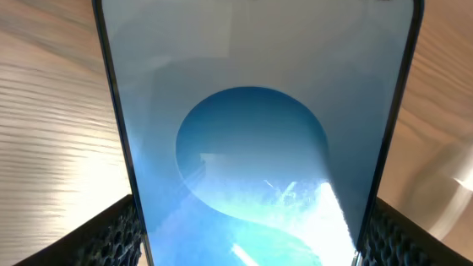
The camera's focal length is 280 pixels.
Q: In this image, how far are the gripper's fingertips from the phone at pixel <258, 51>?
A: 0.06 meters
